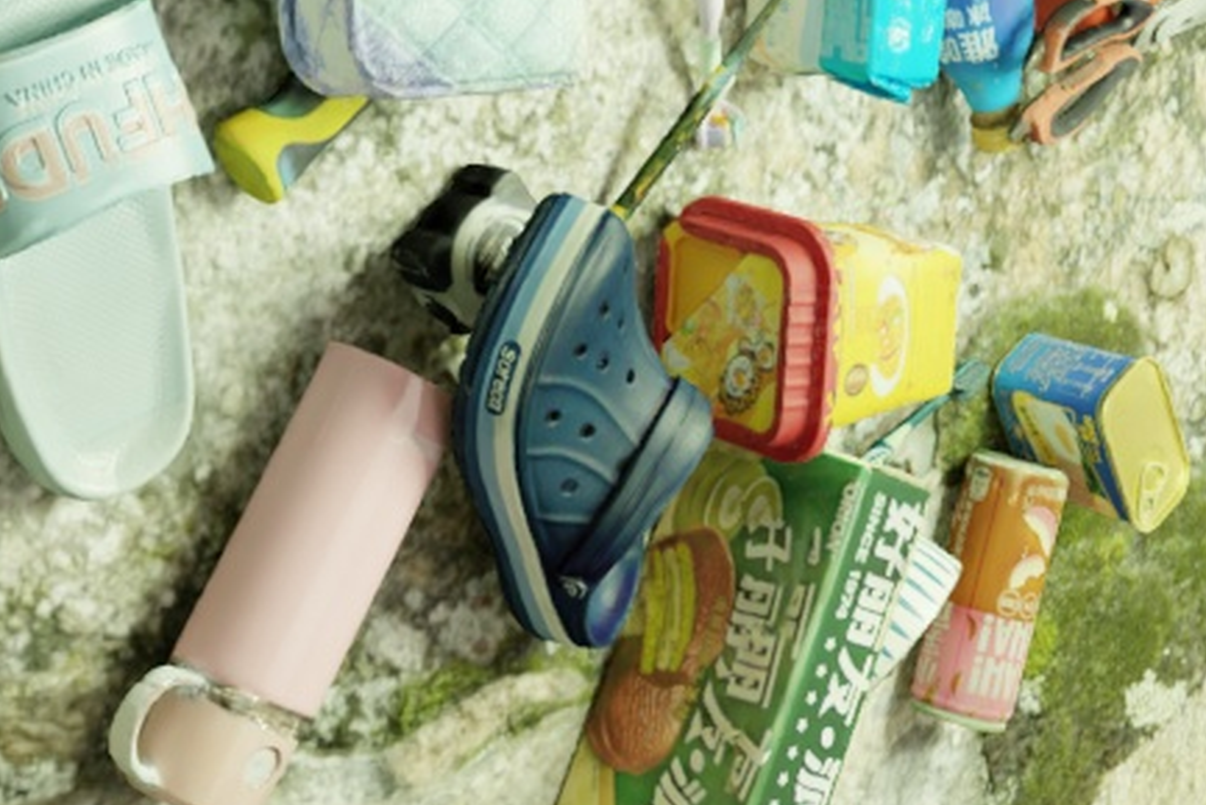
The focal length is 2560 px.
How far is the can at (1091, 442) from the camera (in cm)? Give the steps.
Edges: (1002, 432), (1182, 432)
Physical size across the line of sight ≈ 10.2 cm
Size in pixels = 1182 - 1002 = 180 px
Depth = focal length · physical size / size in pixels = 2560 · 10.2 / 180 = 145.1 cm
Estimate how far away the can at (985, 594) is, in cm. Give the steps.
Edges: (1021, 460), (953, 722)
Physical size across the line of sight ≈ 15.0 cm
Size in pixels = √((1021 - 953)² + (722 - 460)²) = 271 px
Depth = focal length · physical size / size in pixels = 2560 · 15.0 / 271 = 141.7 cm
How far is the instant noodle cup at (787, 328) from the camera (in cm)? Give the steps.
Edges: (653, 328), (956, 328)
Physical size across the line of sight ≈ 14.6 cm
Size in pixels = 956 - 653 = 303 px
Depth = focal length · physical size / size in pixels = 2560 · 14.6 / 303 = 123.4 cm
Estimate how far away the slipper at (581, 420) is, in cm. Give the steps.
Edges: (555, 193), (607, 647)
Physical size across the line of sight ≈ 20.0 cm
Size in pixels = √((607 - 555)² + (647 - 193)²) = 457 px
Depth = focal length · physical size / size in pixels = 2560 · 20.0 / 457 = 112.0 cm
